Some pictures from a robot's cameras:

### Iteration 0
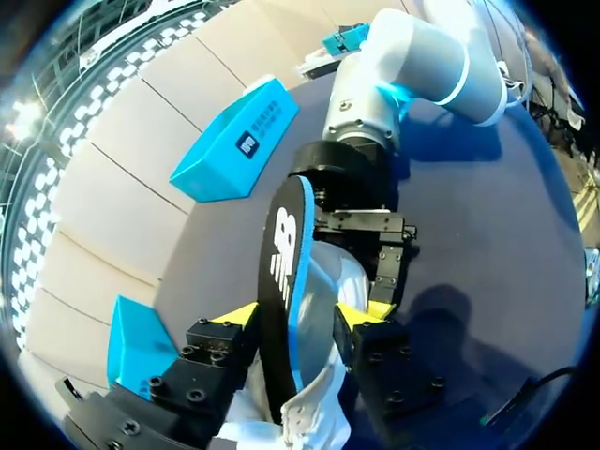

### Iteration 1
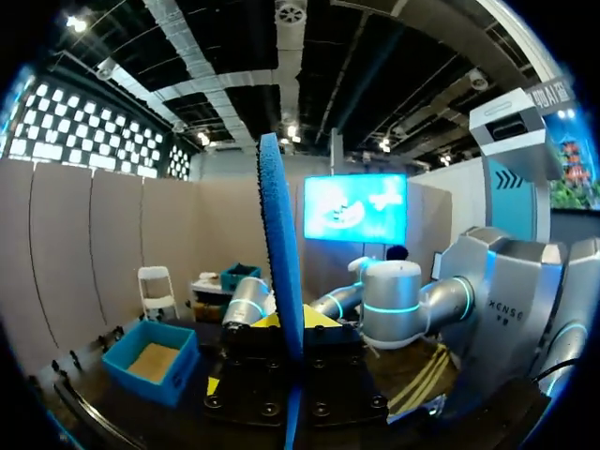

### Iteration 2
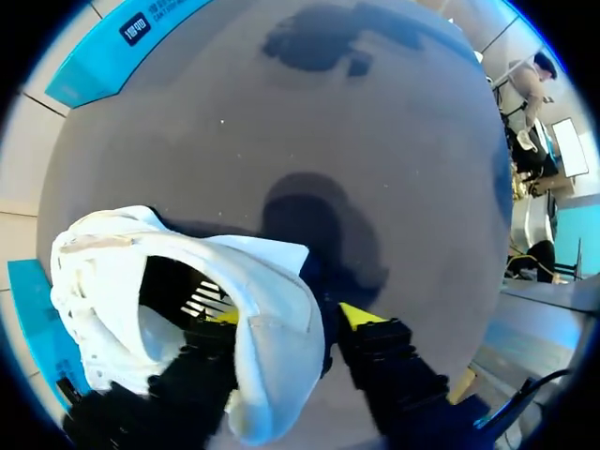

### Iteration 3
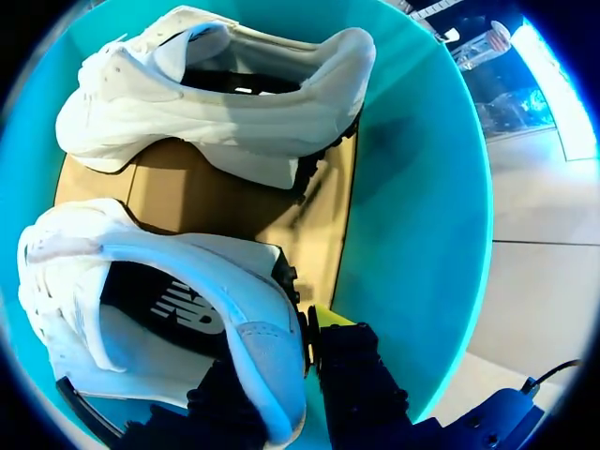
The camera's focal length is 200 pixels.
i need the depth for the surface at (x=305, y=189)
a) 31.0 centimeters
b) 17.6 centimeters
b
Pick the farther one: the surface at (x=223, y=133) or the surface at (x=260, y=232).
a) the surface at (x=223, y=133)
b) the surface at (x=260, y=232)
b
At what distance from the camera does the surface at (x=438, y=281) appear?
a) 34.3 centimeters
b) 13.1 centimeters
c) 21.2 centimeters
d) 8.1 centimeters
d
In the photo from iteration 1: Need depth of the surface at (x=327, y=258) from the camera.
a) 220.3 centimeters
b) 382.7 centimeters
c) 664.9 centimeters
a
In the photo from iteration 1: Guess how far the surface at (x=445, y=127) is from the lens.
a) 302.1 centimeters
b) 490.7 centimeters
b
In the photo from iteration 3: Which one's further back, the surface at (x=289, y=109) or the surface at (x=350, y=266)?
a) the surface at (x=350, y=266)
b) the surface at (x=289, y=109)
a
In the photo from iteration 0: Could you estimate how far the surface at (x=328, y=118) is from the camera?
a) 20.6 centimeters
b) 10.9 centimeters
a
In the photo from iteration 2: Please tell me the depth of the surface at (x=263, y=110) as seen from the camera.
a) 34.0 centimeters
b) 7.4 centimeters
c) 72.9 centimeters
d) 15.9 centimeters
d
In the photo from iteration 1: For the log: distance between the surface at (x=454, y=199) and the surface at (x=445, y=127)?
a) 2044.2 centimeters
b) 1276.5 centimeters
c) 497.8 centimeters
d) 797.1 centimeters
c
